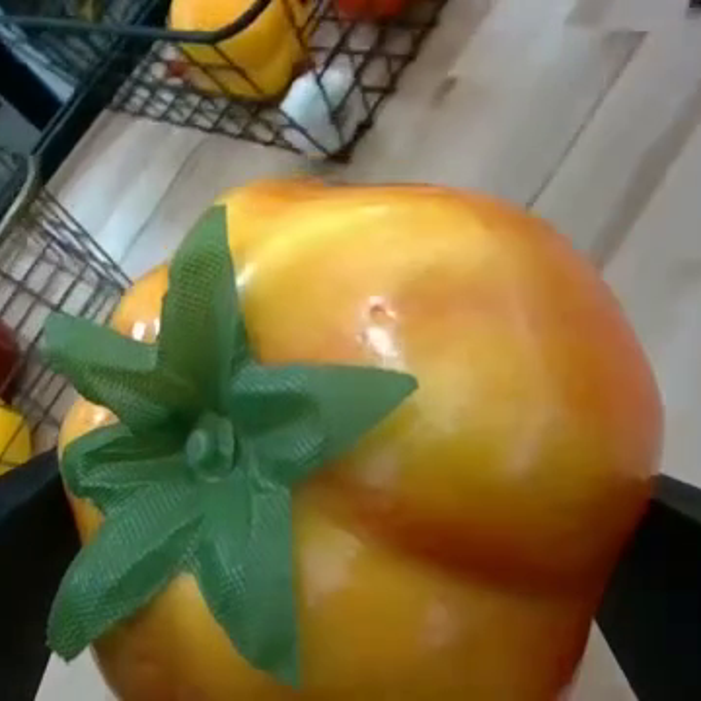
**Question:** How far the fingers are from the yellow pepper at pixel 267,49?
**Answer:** 0.332 meters.

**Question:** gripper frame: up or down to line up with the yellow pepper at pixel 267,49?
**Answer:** Up.

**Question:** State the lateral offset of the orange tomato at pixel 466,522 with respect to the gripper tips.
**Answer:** Right 0.011 meters.

